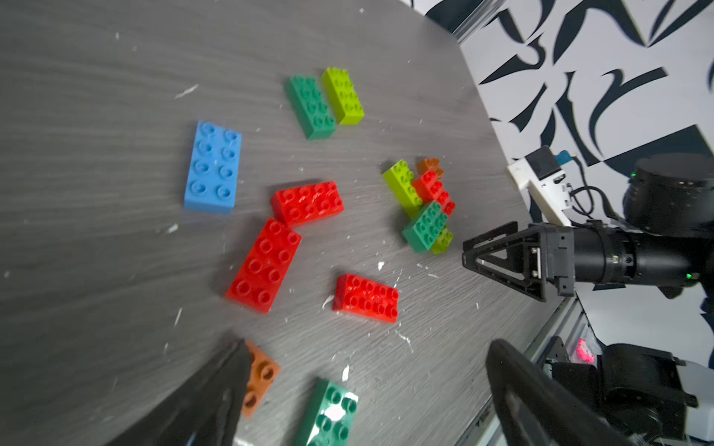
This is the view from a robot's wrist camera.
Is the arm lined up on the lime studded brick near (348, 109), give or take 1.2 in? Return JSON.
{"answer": false}

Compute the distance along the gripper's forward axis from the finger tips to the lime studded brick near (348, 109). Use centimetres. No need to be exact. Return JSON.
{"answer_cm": 27}

